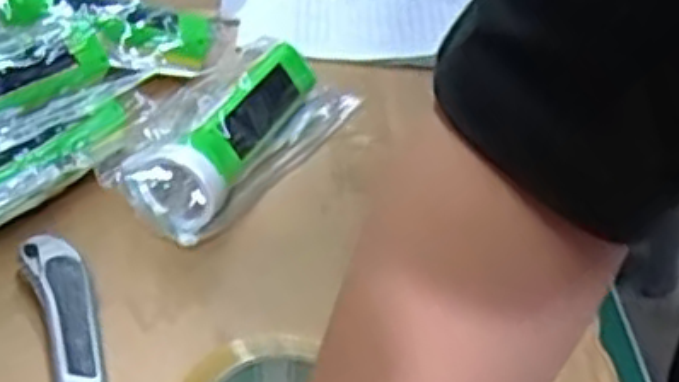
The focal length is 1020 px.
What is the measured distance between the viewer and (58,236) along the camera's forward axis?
602 mm

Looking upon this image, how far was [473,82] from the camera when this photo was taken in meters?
0.31

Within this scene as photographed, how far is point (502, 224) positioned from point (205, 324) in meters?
0.33

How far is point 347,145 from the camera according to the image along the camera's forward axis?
28.68 inches

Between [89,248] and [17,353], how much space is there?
0.08m

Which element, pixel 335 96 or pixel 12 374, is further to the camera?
pixel 335 96

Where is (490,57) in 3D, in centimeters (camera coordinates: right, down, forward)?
(4.5, -4.0, 31.0)

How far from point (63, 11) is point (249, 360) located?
0.34 metres

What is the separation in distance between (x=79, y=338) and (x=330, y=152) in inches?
9.41

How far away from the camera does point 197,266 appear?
0.62m

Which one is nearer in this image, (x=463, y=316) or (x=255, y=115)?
(x=463, y=316)

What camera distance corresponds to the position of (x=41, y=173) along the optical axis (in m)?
0.62

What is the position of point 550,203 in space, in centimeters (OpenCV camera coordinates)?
(6.1, 0.3, 30.6)

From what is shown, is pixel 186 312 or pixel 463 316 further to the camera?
pixel 186 312

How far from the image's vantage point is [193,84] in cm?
70.2

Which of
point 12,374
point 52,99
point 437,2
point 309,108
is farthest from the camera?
point 437,2

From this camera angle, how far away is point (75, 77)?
2.200 ft

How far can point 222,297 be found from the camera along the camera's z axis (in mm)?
607

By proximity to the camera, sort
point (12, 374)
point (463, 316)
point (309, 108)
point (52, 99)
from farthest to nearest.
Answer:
1. point (309, 108)
2. point (52, 99)
3. point (12, 374)
4. point (463, 316)

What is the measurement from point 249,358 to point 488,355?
238 millimetres

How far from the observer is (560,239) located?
303 millimetres

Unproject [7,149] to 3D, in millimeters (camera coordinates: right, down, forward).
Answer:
(-206, -26, 616)
